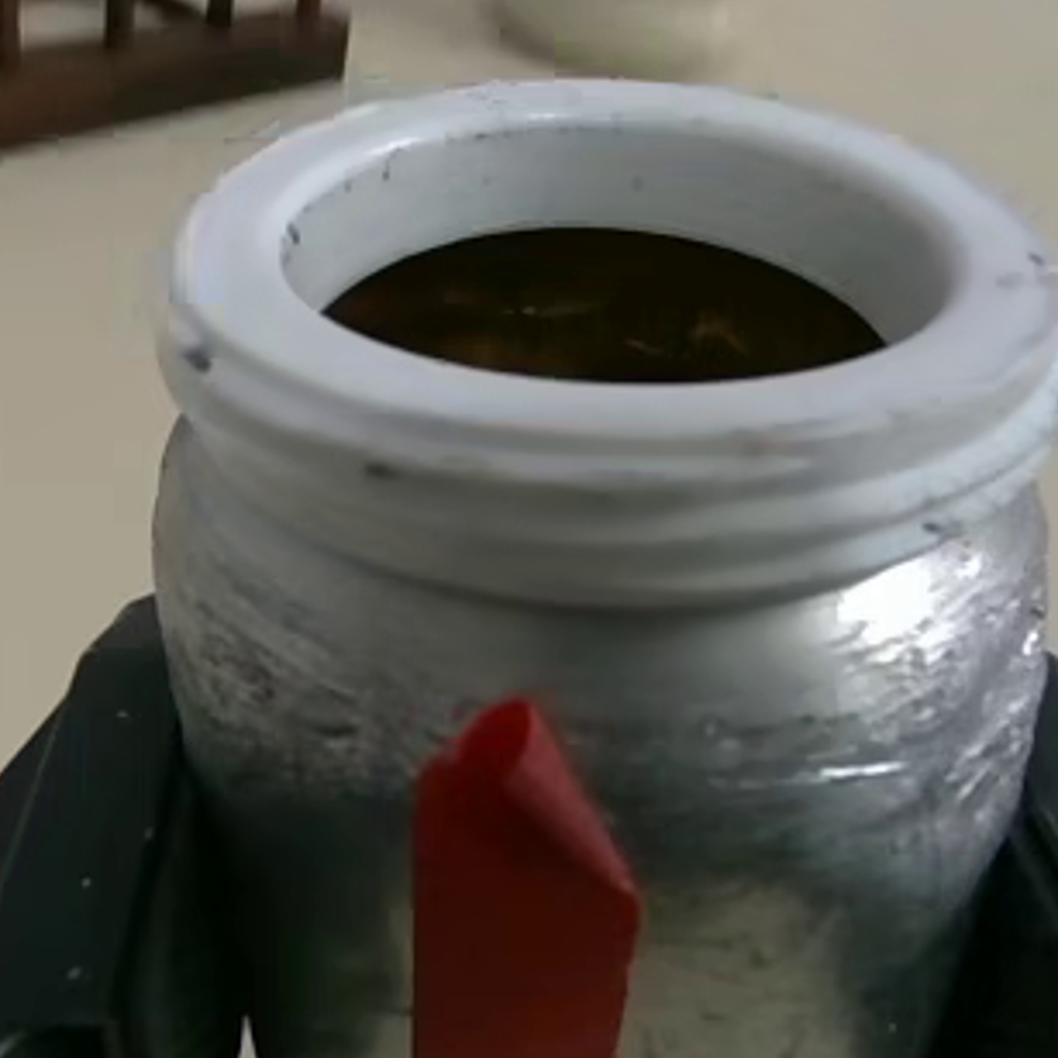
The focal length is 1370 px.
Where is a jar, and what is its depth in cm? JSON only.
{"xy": [763, 584], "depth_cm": 5.5}
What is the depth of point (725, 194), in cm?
7.5
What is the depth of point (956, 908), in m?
0.065
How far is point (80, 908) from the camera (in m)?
0.062
